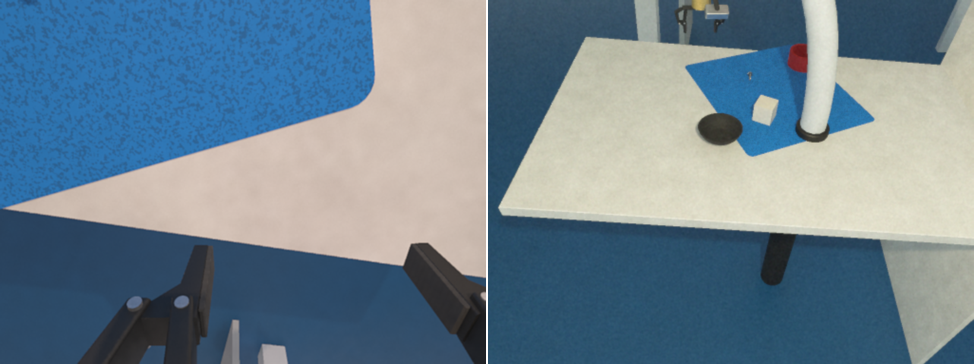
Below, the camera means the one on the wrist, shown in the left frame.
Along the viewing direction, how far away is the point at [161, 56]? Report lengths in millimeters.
Its depth is about 159mm.
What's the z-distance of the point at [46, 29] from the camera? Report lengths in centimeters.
It's roughly 15cm from the lens.
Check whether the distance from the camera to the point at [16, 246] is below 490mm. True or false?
false
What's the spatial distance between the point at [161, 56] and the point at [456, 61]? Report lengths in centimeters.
Estimated: 18cm.
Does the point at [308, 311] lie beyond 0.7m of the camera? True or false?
true
